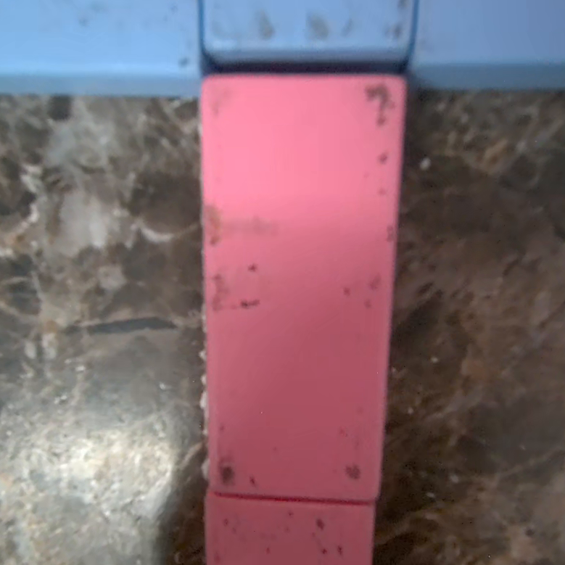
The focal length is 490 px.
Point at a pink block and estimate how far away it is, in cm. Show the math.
Position in the image: (301, 138)
Opposite edges: (284, 496), (304, 76)
Apparent size = sqrt((304 - 284)^2 + (496 - 76)^2) = 420 px
Real size ≈ 6.0 cm
Distance from the camera = focal length * real size / apparent size = 490 * 6.0 / 420 = 7.0 cm
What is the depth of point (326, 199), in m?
0.070
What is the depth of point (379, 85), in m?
0.065
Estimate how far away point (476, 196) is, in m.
0.082
